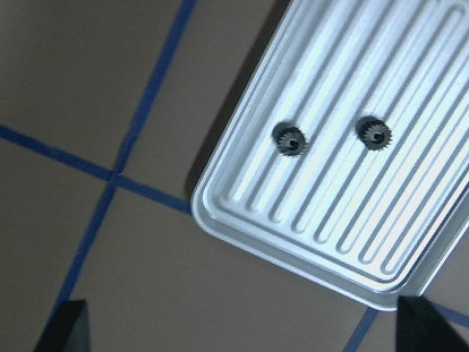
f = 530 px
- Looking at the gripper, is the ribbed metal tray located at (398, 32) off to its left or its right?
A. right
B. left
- A.
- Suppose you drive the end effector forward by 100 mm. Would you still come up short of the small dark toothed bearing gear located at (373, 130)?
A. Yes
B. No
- A.
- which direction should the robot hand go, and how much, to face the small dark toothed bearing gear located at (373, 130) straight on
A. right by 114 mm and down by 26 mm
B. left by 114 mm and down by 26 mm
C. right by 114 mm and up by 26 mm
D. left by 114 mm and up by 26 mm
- C.
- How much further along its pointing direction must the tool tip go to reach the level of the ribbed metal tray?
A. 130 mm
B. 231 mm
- B.
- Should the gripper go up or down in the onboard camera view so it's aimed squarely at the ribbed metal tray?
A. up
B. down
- A.
